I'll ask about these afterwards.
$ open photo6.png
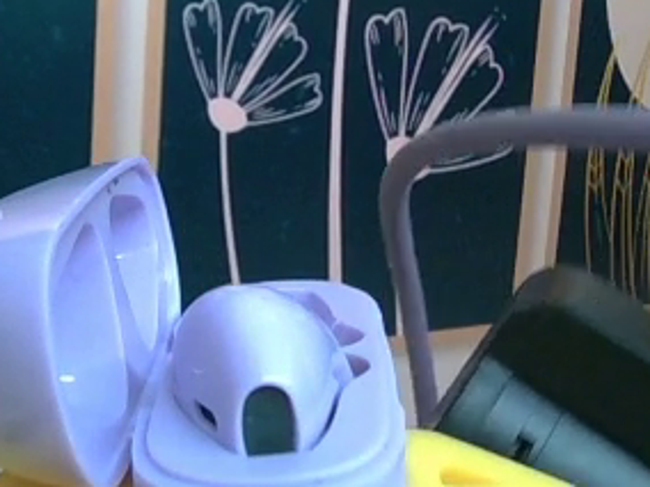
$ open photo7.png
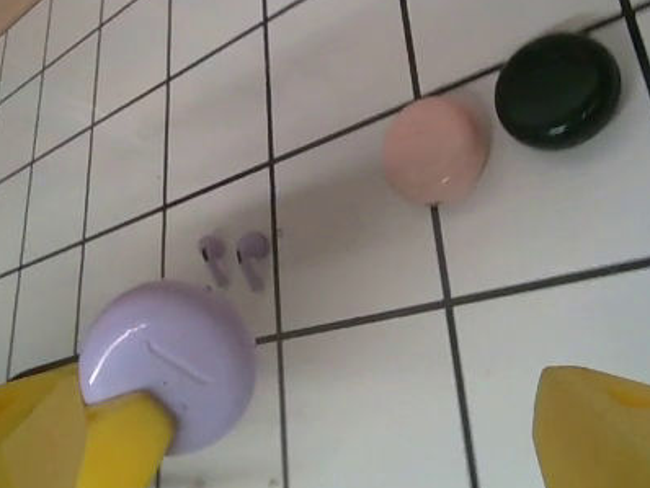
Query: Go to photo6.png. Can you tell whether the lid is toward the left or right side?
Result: Left
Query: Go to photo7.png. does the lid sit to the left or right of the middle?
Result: Right
